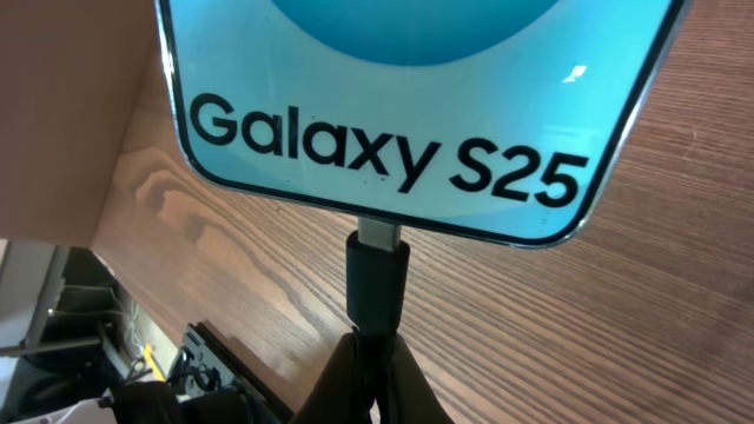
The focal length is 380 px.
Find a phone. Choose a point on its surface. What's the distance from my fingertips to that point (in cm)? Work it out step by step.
Where the fingertips would meet: pixel (372, 351), depth ≈ 9.5 cm
Phone: pixel (428, 113), depth ≈ 5.7 cm
Ahead = object depth − fingertip depth = 5.7 − 9.5 = -3.8 cm
Right of the fingertips ≈ 0.8 cm
Down from the fingertips ≈ -4.9 cm
Distance = √(ahead² + right² + down²) = √((-3.8)² + 0.8² + (-4.9)²) = 6.3 cm
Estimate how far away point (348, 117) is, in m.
0.059
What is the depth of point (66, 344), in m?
2.270
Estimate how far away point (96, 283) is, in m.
2.377
